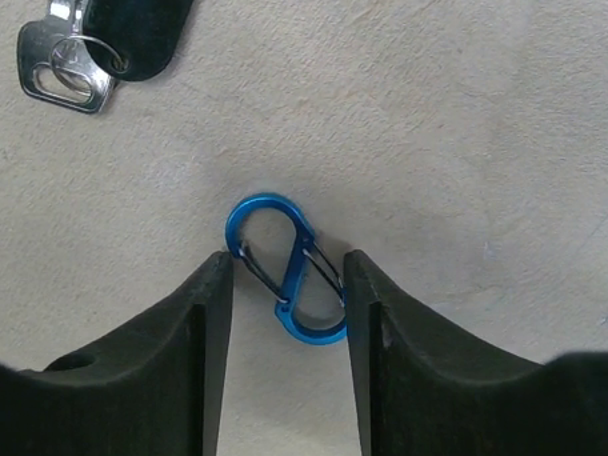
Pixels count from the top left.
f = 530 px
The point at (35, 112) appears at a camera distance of 0.13 metres.
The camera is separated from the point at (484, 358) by 0.07 metres.
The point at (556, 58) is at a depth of 0.13 metres.
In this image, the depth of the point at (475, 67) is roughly 0.13 metres.
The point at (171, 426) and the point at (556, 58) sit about 0.12 metres from each other.
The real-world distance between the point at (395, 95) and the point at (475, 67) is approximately 0.02 metres.
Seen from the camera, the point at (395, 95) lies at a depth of 0.13 metres.
